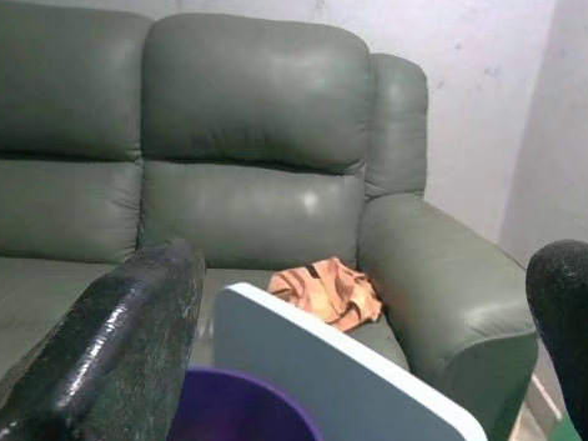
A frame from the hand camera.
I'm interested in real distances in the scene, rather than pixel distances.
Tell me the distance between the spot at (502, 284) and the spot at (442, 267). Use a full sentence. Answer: The estimated distance from the spot at (442, 267) to the spot at (502, 284) is 4.2 in.
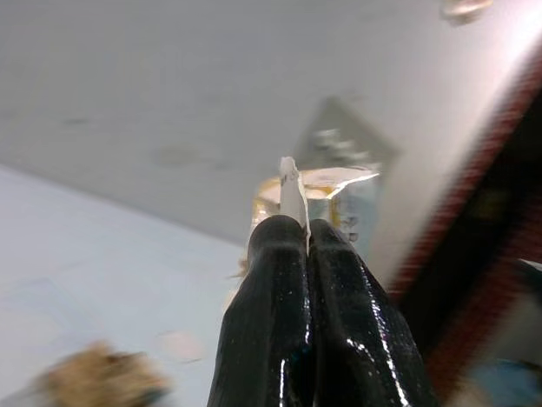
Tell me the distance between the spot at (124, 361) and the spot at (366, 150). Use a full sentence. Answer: The estimated distance from the spot at (366, 150) to the spot at (124, 361) is 31.4 in.
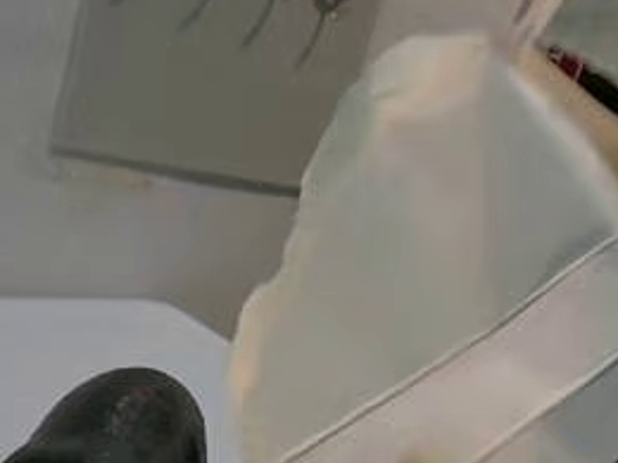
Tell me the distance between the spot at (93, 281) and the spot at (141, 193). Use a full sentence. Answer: The estimated distance from the spot at (141, 193) to the spot at (93, 281) is 3.3 in.
